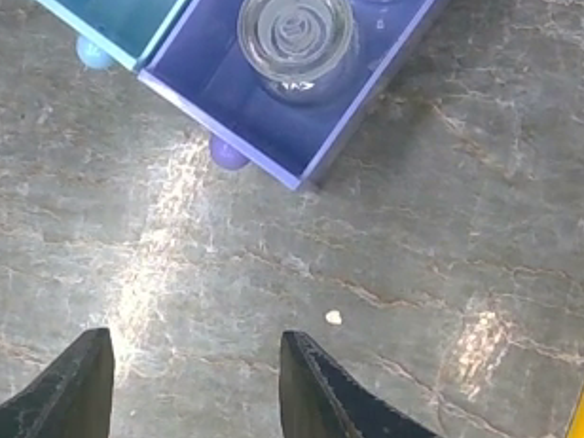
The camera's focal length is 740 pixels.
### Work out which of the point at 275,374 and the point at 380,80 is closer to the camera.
I'd say the point at 380,80.

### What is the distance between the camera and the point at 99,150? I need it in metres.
Roughly 0.361 m from the viewpoint.

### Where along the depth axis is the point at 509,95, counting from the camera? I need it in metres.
The camera is 0.333 m from the point at 509,95.

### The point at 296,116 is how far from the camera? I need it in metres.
Depth: 0.341 m.

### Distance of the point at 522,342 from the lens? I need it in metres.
The point at 522,342 sits about 0.331 m away.

